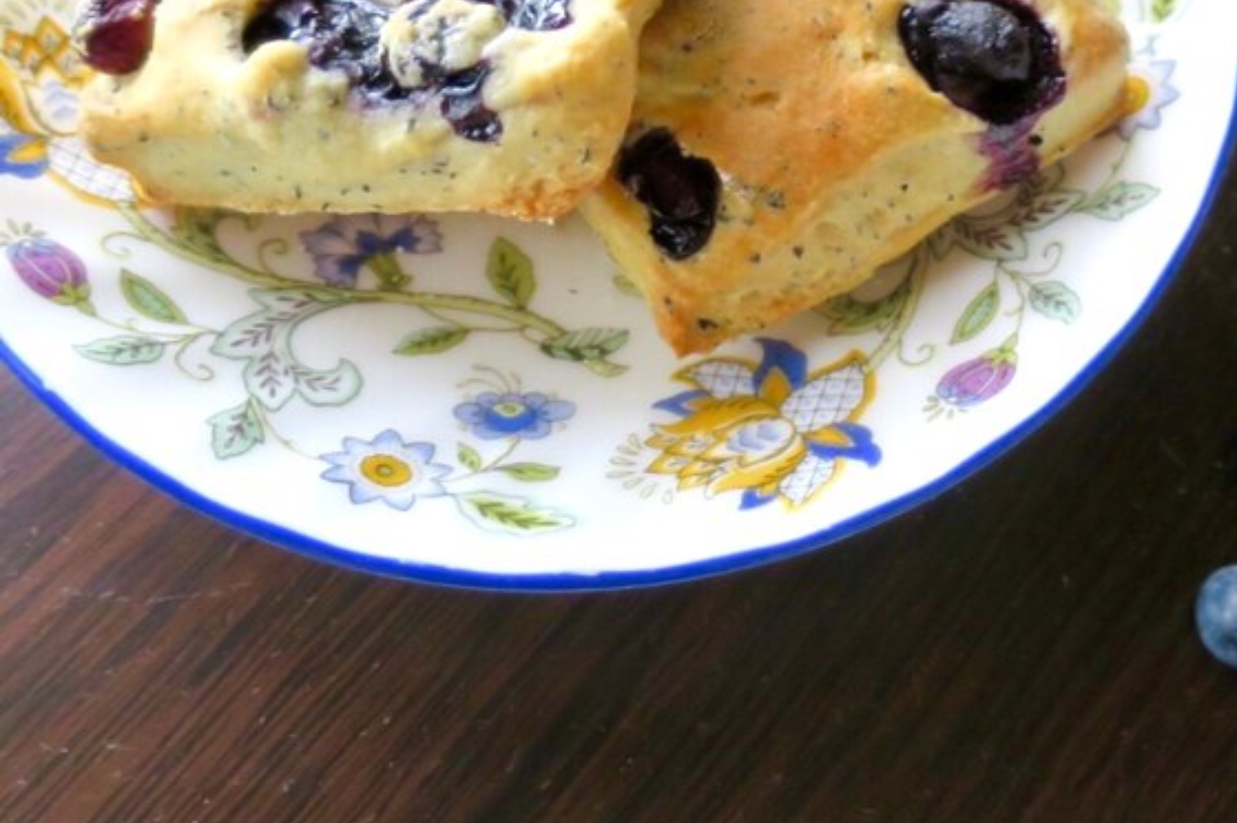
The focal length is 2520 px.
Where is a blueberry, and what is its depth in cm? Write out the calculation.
Pixel: (983, 54)
Edges: (899, 14), (1063, 94)
Size in the image = √((1063 − 899)² + (94 − 14)²) = 182 px
Actual size ≈ 2.1 cm
Distance from the camera = focal length × actual size / size in the image = 2520 × 2.1 / 182 = 29.1 cm
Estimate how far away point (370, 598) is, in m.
0.297
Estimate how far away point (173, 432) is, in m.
0.278
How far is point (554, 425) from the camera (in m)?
0.292
